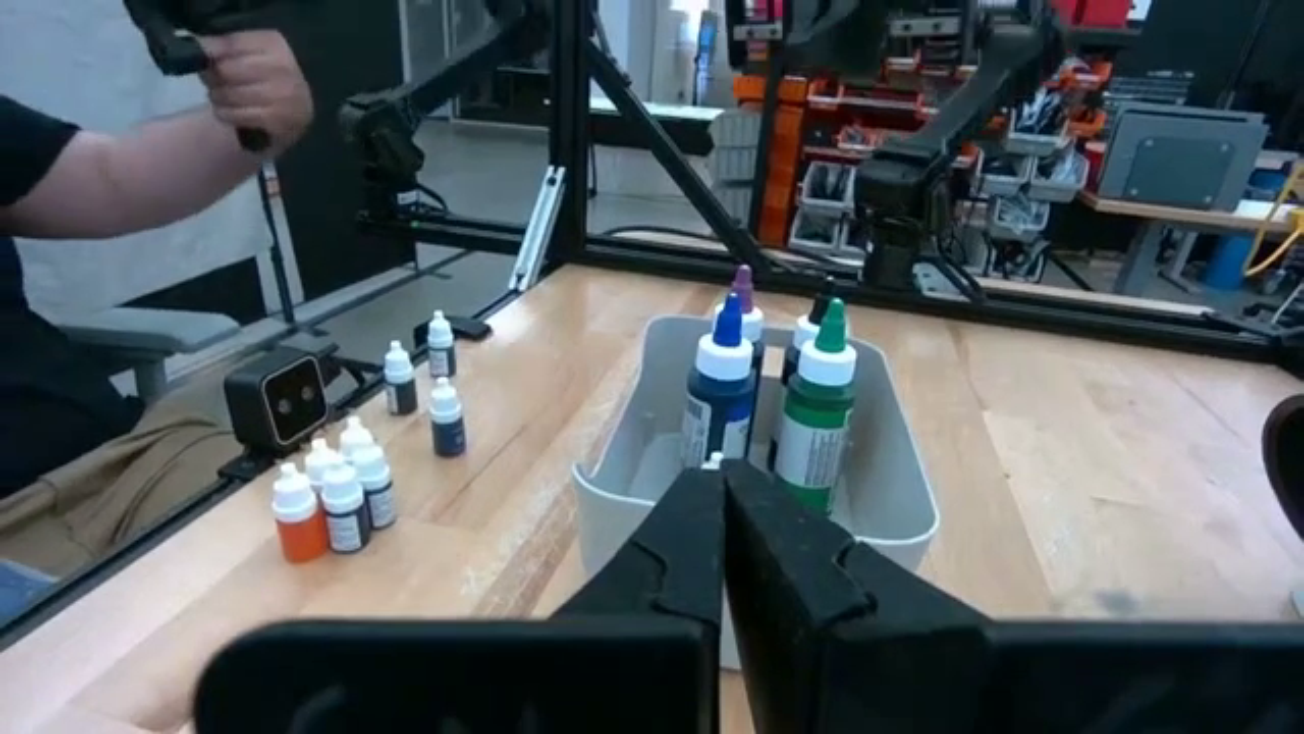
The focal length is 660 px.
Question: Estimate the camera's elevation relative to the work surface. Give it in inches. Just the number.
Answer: 9.0

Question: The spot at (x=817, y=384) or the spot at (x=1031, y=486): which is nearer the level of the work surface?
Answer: spot at (x=1031, y=486)

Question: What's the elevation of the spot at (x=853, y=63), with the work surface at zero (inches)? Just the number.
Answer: 8.9

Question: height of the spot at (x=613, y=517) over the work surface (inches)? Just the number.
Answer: 3.0

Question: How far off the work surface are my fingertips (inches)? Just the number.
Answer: 6.5

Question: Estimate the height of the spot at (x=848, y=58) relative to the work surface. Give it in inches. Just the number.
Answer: 9.0

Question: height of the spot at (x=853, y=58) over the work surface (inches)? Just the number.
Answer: 9.1

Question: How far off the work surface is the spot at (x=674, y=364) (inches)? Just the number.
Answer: 2.2

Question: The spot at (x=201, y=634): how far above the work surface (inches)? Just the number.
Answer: 0.0

